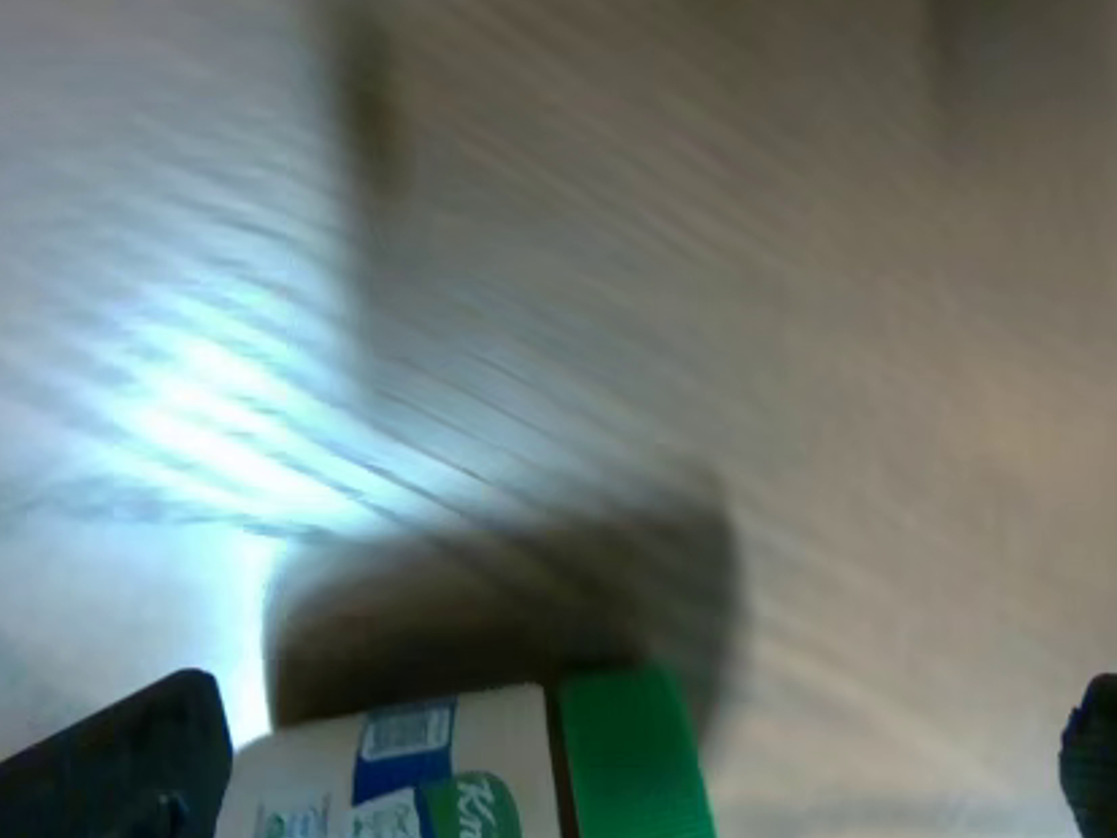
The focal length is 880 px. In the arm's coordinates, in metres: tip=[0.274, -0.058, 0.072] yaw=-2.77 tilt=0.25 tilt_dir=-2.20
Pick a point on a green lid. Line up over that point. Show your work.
Green lid: pixel (642, 806)
Where the gripper would land: (546, 448)
Gap right in the image ≈ 0.010 m
Gap up in the image ≈ -0.044 m
Image right, in the arm's axes = (cos(yaw), sin(yaw)) = (cos(-2.77), sin(-2.77)) = (-0.932, -0.363)
Image up, in the arm's axes = (-sin(yaw), cos(yaw)) = (0.363, -0.932)
Move = gap right × image right + gap up × image up = 0.010 × (-0.932, -0.363) + (-0.044) × (0.363, -0.932) = (-0.025, 0.037) m
Goal = tip + move = (0.274, -0.058) + (-0.025, 0.037) = (0.249, -0.021) m
Length of the move = √((-0.025)² + 0.037²) = 0.045 m
Lined up to begin with (within 0.02 m)? 0.045 ≥ 0.02, so no
